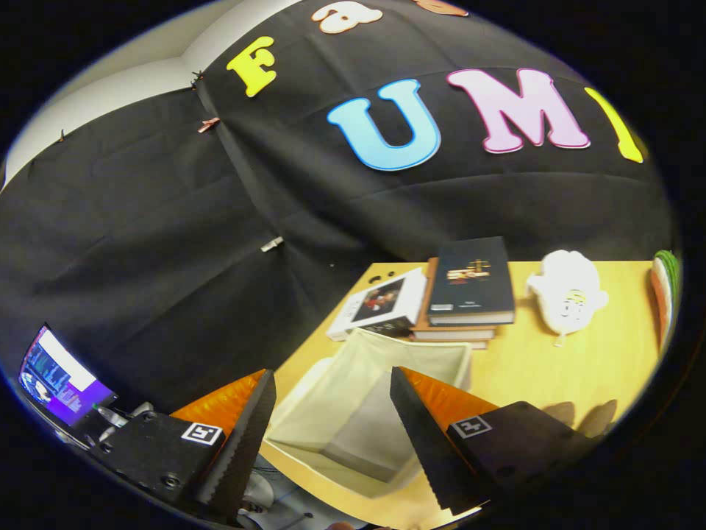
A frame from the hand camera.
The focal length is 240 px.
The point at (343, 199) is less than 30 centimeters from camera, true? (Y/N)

N.

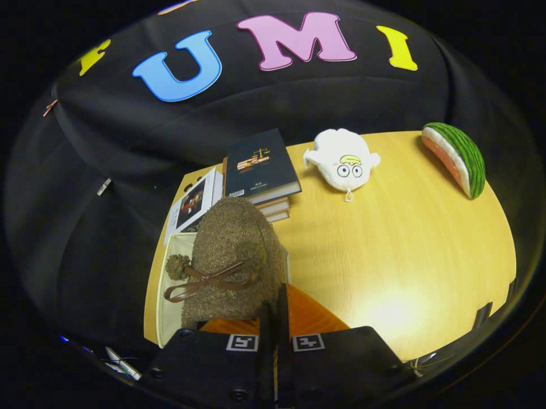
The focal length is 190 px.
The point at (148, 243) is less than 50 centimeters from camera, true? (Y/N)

N.

